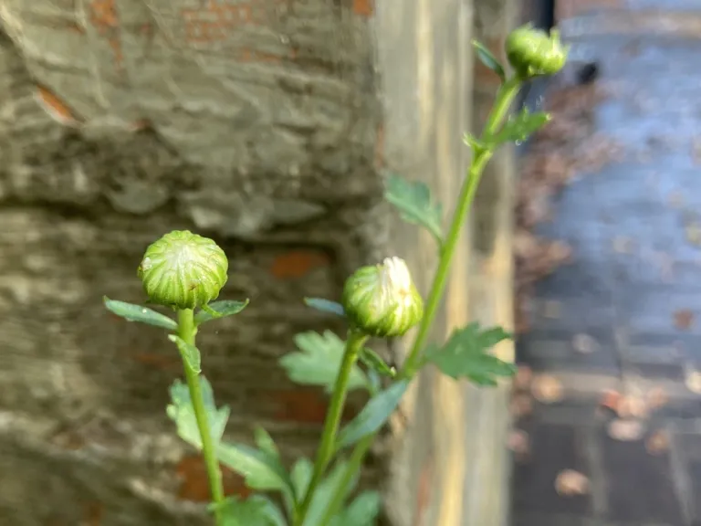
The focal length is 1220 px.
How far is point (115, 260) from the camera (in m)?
0.211
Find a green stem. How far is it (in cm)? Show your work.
Location: (441, 276)
Edges: (324, 524), (517, 78)
Apparent span = √((517 - 324)² + (524 - 78)²) = 486 px
Physical span ≈ 7.1 cm
Depth = focal length · physical span / apparent span = 1220 · 7.1 / 486 = 17.8 cm
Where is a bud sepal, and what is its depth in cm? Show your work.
Location: (183, 270)
Edges: (138, 274), (227, 267)
Apparent span = √((227 - 138)² + (274 - 267)²) = 89 px
Physical span ≈ 1.0 cm
Depth = focal length · physical span / apparent span = 1220 · 1.0 / 89 = 13.7 cm
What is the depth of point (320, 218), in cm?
20.1
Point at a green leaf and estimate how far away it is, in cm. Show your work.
Location: (473, 355)
Edges: (427, 353), (514, 365)
Apparent span = √((514 - 427)² + (365 - 353)²) = 88 px
Physical span ≈ 1.3 cm
Depth = focal length · physical span / apparent span = 1220 · 1.3 / 88 = 18.0 cm
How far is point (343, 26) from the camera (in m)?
0.187
